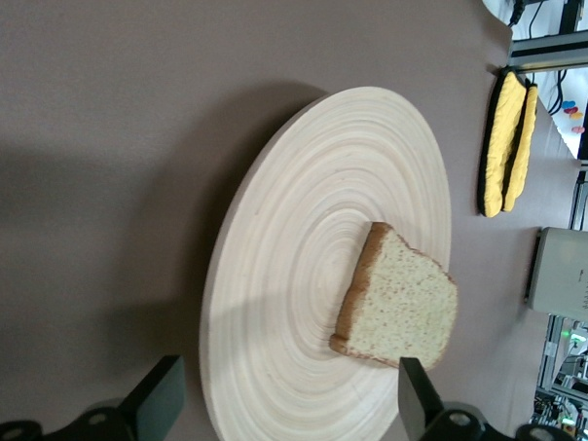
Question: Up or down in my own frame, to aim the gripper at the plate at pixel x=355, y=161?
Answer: up

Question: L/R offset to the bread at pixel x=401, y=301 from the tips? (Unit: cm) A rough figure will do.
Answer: right by 9

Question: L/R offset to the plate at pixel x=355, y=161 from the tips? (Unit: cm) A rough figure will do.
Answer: right by 4

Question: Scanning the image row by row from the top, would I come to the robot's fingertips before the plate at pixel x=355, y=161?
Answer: no

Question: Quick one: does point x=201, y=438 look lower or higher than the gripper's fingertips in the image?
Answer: lower

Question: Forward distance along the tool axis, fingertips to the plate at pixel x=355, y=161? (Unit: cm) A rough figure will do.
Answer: 14

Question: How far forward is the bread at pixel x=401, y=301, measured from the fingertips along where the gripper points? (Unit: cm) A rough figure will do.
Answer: 19

